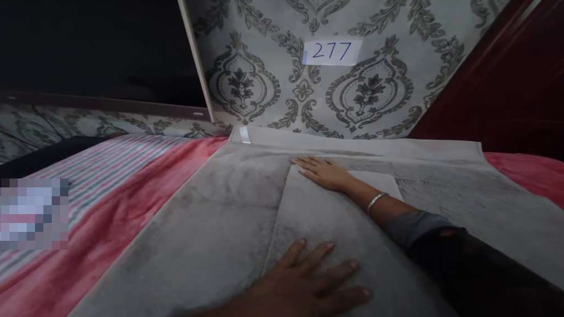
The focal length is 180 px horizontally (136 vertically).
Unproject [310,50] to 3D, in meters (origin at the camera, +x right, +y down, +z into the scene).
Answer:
(0.066, -0.332, 0.404)

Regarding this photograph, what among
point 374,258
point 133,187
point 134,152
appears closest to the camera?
point 374,258

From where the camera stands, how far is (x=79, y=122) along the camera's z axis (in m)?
0.654

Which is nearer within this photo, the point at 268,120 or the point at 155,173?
the point at 155,173

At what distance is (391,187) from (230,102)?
1.704 feet

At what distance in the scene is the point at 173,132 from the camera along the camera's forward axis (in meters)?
0.652

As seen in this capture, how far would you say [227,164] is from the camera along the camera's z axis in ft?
1.565

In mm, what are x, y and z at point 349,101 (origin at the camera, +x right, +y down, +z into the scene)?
(191, -212, 499)

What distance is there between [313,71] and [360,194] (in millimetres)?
395

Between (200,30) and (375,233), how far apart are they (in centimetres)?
65.3

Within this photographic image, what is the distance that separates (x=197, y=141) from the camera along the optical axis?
525 mm

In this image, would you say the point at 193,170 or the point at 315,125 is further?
the point at 315,125

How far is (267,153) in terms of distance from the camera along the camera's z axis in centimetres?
52.3

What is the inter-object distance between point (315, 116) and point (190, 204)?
44.9cm

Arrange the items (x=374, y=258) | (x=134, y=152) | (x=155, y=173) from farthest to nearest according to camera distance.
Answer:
1. (x=134, y=152)
2. (x=155, y=173)
3. (x=374, y=258)

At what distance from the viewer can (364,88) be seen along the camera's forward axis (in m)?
0.466

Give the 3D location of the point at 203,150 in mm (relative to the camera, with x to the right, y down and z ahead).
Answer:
(-231, -30, 515)

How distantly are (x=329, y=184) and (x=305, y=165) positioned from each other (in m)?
0.099

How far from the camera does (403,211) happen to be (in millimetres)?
287

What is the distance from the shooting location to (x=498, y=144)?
1.825ft

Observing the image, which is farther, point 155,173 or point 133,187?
point 155,173

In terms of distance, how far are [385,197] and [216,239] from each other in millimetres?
308

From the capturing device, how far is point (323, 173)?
0.423 meters
